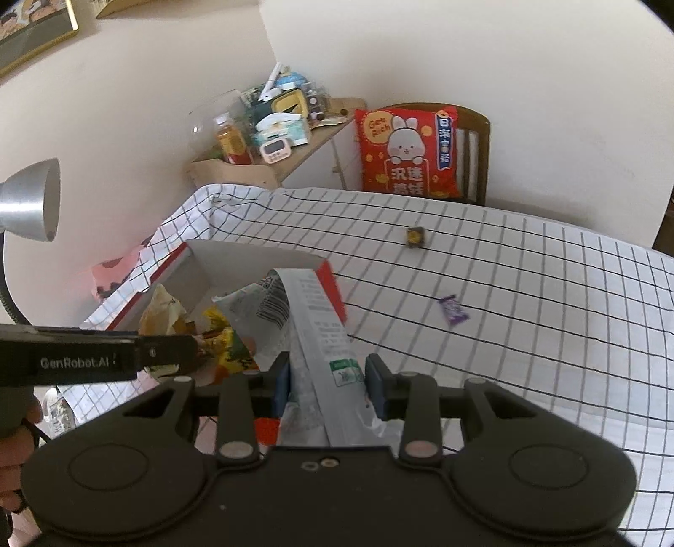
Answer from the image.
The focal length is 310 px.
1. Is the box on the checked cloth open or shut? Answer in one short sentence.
The box is open.
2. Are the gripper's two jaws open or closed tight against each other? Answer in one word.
Open
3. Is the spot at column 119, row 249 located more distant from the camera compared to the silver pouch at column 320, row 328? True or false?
true
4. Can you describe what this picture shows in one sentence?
A black gripper is at a silvery-white packet beside a box of packets on a surface covered with a white checked cloth, with two small wrapped items nearby and a red rabbit-decorated bag on a chair behind.
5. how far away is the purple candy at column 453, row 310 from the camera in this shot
Around 394 mm.
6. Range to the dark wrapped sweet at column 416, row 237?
That's 475 mm.
